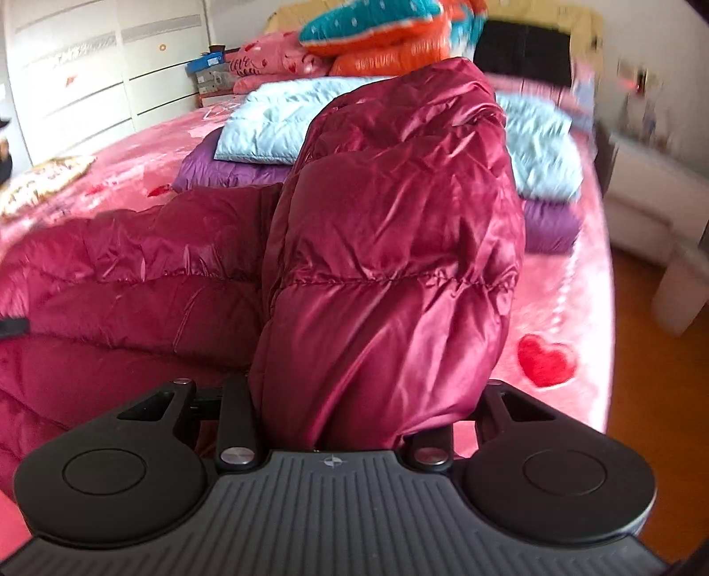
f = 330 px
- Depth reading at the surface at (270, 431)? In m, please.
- 0.070 m
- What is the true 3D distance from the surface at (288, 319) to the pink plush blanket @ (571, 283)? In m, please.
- 0.336 m
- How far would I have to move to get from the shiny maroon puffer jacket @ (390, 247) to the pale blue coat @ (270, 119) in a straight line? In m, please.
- 0.383 m
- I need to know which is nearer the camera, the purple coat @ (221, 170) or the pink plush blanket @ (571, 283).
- The pink plush blanket
